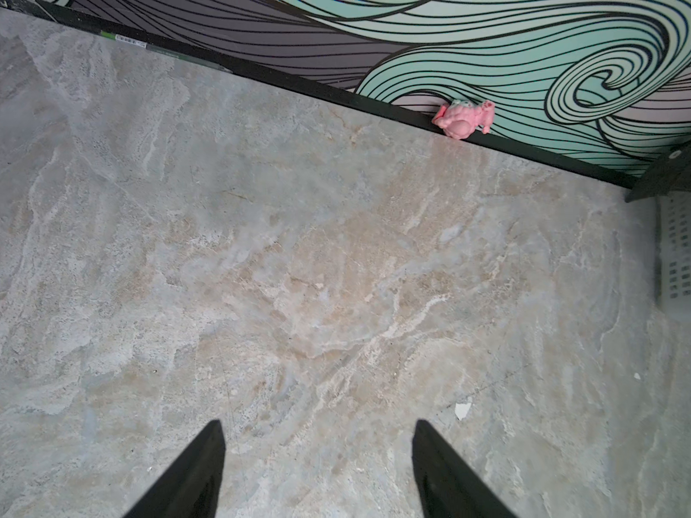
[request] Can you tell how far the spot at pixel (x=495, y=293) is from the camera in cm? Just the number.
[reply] 36.1
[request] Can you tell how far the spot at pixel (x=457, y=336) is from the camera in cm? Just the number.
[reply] 33.2
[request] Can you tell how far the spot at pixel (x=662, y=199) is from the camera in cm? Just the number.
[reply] 48.1
